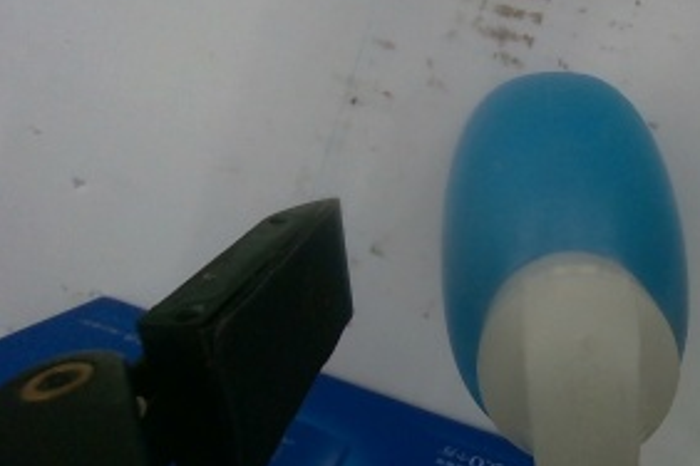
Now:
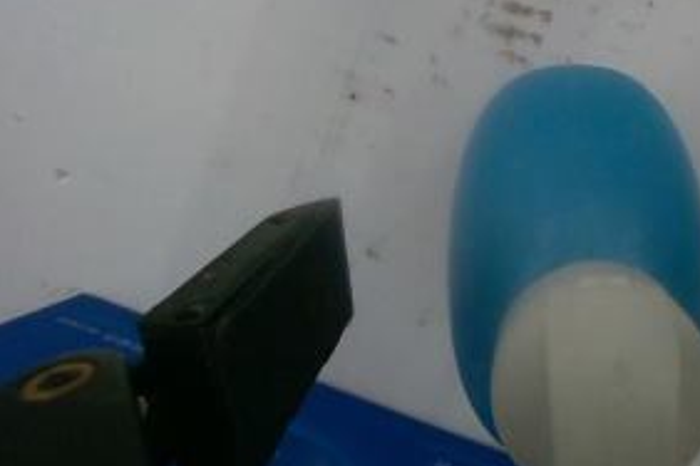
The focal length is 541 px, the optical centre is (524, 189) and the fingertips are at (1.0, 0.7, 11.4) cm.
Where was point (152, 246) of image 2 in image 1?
[167, 249]
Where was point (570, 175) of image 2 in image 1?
[551, 177]
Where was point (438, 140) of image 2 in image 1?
[436, 140]
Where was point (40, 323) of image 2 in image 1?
[65, 325]
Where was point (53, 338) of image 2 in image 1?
[78, 339]
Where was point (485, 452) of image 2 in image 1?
[490, 438]
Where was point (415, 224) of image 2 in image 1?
[417, 222]
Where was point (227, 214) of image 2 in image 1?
[236, 217]
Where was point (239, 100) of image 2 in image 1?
[245, 107]
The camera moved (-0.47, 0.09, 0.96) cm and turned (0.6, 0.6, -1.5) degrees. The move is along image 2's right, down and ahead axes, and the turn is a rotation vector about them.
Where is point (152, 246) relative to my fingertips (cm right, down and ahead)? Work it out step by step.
In image 1: (167, 249)
Lens distortion: small
Without the rotation = (167, 249) rotated by (-0.6, -0.6, 1.5) degrees = (157, 246)
Shift in x = 157 − 152 = 5 px, too small to triangulate
Estimated depth ≈ 26.5 cm
Right of the camera ≈ -18.4 cm
Down from the camera ≈ 2.8 cm
From the fingertips = (right, down, depth) − fingertips = (-18.4, 2.8, 26.5) − (1.0, 0.7, 11.4) = (-19.4, 2.1, 15.1) cm
Would closing now pinch that exact spot? no
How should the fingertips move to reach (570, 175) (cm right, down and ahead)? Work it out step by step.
In image 1: (551, 177)
Lens distortion: small
Without the rotation = (551, 177) rotated by (-0.6, -0.6, 1.5) degrees = (546, 183)
Shift in x = 546 − 570 = -24 px
Pixels from centre = 546 − 524 = 22 px
Depth = (focal length × move right − pixels from centre × move ahead) / shift = (541 × (-0.47) − 22 × 0.96) / (-24) = (-254.27 − 21.12) / (-24) = -275.39 / (-24) = 11.5 cm
Right of the camera = (x − centre x) × depth / focal length = (570 − 524) × 11.5 / 541 = 1.0 cm
Down from the camera = (y − centre y) × depth / focal length = (175 − 189) × 11.5 / 541 = -0.3 cm
From the fingertips = (right, down, depth) − fingertips = (1.0, -0.3, 11.5) − (1.0, 0.7, 11.4) = (0.0, -1.0, 0.1) cm
Would closing now pinch that exact spot? yes
